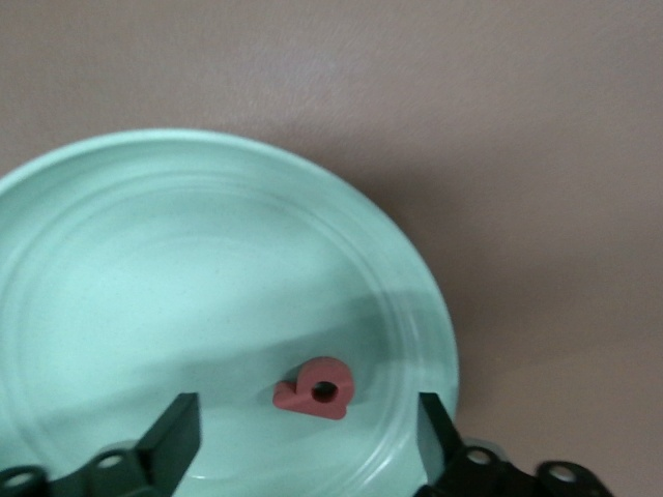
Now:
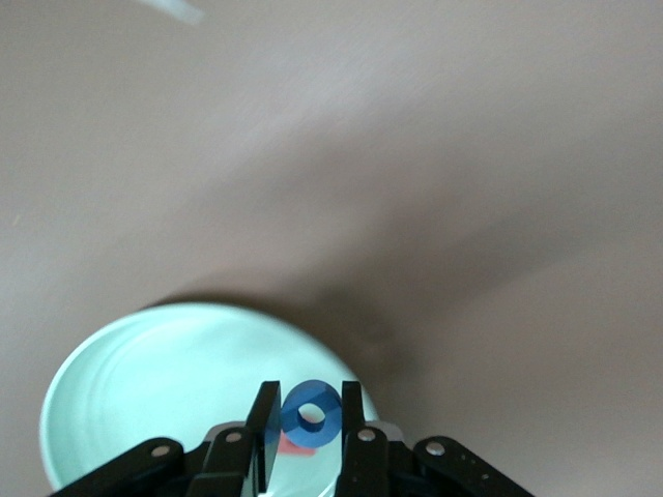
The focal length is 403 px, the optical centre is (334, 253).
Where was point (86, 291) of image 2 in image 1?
[49, 98]
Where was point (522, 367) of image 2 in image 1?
[641, 334]
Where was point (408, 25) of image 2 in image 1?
out of view
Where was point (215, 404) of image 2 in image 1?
[219, 320]
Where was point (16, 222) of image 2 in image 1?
out of view
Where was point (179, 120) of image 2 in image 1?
out of view
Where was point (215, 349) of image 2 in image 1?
[242, 231]
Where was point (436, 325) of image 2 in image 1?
[553, 256]
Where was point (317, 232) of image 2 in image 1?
[435, 82]
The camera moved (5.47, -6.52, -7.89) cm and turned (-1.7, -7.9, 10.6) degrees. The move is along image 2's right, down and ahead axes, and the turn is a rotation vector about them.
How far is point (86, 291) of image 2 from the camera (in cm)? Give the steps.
In image 1: (49, 98)
Lens distortion: small
Corrected for the turn = (49, 98) rotated by (1.7, 7.9, -10.6) degrees = (101, 144)
Disparity in y = 144 - 291 = -147 px
Pixels from centre = 144 - 253 = -109 px
Depth = (focal length * move down - pixels from centre * move ahead) / disparity = (403 * (-6.52) - (-109) * (-7.89)) / (-147) = (-2627.56 - 860.01) / (-147) = -3487.57 / (-147) = 23.7 cm
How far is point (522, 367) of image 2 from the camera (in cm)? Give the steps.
In image 1: (641, 334)
Lens distortion: small
Corrected for the turn = (641, 334) rotated by (1.7, 7.9, -10.6) degrees = (749, 261)
Disparity in x = 749 - 522 = 227 px
Pixels from centre = 749 - 334 = 415 px
Depth = (focal length * move right - pixels from centre * move ahead) / disparity = (403 * 5.47 - 415 * (-7.89)) / 227 = (2204.41 - (-3274.35)) / 227 = 5478.76 / 227 = 24.1 cm
